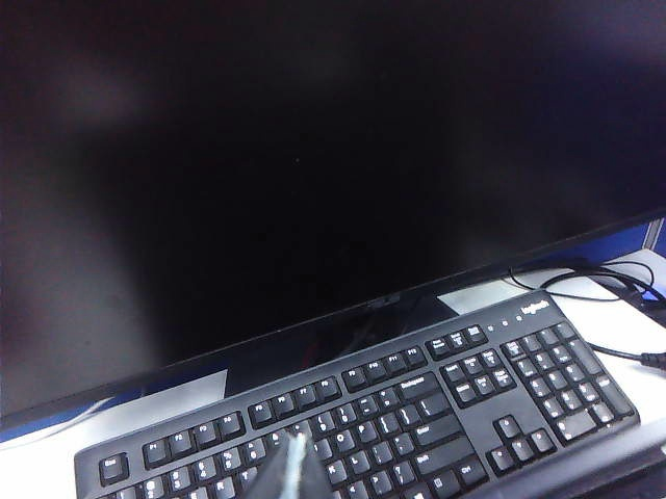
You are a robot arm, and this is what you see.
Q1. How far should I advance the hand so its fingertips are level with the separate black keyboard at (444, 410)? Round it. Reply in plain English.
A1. Along where the gripper points, the separation between its tips and the separate black keyboard at (444, 410) is 9 in.

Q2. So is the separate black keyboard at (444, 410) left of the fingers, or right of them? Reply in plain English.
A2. To line up with the separate black keyboard at (444, 410), the gripper must shift right.

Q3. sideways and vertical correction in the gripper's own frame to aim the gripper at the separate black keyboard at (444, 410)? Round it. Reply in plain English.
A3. To center the separate black keyboard at (444, 410) on the tool axis, the gripper moves 4 in to the right and 9 in down.

